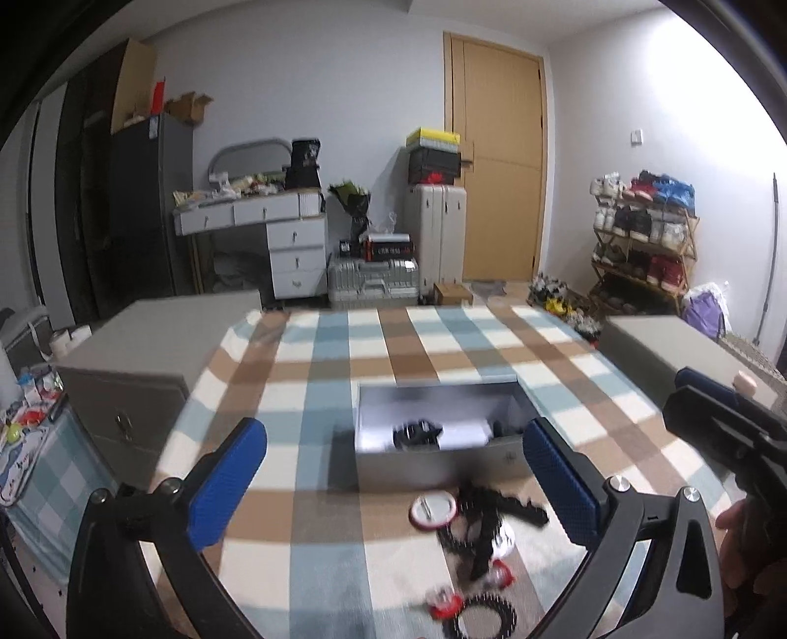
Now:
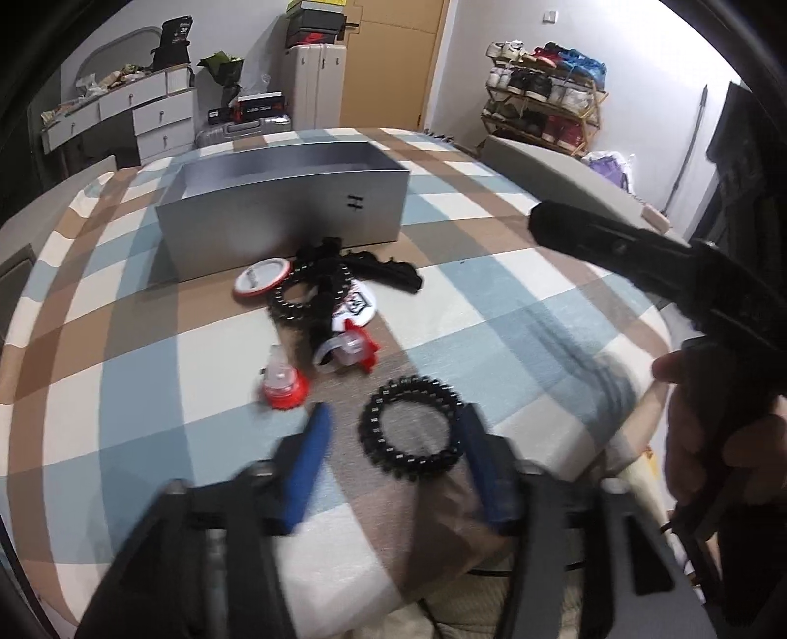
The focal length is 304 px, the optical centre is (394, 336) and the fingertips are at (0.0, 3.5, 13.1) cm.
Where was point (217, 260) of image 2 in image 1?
[394, 486]
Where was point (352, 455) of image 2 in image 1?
out of view
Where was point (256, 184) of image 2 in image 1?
[437, 452]
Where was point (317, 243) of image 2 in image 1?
[476, 483]
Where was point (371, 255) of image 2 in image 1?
[516, 500]
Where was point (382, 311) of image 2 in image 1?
[518, 544]
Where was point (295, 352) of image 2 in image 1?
[457, 572]
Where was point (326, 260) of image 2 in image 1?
[484, 505]
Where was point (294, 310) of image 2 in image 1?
[460, 546]
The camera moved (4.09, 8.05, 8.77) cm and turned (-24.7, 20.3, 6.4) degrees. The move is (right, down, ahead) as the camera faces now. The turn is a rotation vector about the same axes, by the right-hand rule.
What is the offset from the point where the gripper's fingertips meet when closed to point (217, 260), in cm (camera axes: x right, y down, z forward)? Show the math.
Same point in image 1: (394, 486)
Lens distortion: too large to triangulate
Estimated depth ≈ 18.5 cm
Right of the camera ≈ -12.6 cm
Down from the camera ≈ -5.4 cm
From the fingertips = (right, down, depth) - fingertips = (-12.6, -5.4, 18.5) - (0.0, 3.5, 13.1) = (-12.6, -8.9, 5.4) cm
Between the fingers? no
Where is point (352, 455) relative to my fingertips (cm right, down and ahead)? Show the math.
Same point in image 1: out of view, so can't triangulate
Estimated depth ≈ 12.8 cm
Right of the camera ≈ -1.9 cm
Down from the camera ≈ 5.4 cm
From the fingertips = (right, down, depth) - fingertips = (-1.9, 5.4, 12.8) - (0.0, 3.5, 13.1) = (-1.9, 1.9, -0.3) cm
Between the fingers? maybe
